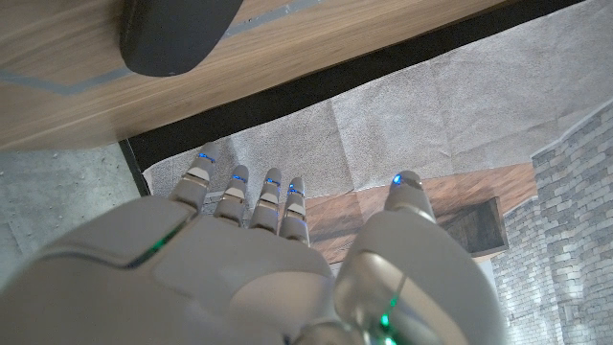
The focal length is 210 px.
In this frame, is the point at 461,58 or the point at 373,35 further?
the point at 461,58

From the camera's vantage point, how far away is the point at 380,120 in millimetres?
458

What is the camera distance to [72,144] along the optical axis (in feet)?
1.376

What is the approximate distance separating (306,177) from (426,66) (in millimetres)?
331

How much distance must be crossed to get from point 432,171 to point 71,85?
605 millimetres

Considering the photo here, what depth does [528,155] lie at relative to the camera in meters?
0.465

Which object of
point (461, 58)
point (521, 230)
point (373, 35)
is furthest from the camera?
point (521, 230)

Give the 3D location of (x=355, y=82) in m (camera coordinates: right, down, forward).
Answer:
(0.121, -0.198, 0.480)

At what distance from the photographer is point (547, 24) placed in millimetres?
428

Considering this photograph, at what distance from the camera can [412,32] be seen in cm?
44.1

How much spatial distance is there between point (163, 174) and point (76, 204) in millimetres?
196

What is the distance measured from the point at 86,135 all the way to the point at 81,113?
118 millimetres

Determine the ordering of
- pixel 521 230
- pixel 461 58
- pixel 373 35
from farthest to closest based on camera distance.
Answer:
pixel 521 230
pixel 461 58
pixel 373 35

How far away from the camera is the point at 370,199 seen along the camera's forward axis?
480 mm

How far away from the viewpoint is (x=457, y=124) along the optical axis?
458mm

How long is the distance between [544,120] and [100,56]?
763 mm

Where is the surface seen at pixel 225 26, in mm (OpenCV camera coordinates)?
(-66, -120, 182)

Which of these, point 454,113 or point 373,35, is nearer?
point 373,35

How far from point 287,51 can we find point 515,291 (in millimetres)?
709

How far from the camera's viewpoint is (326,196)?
479mm

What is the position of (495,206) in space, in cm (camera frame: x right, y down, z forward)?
(43.7, 6.0, 48.0)

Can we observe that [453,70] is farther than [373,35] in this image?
Yes

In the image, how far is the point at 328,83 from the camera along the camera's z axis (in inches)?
19.02
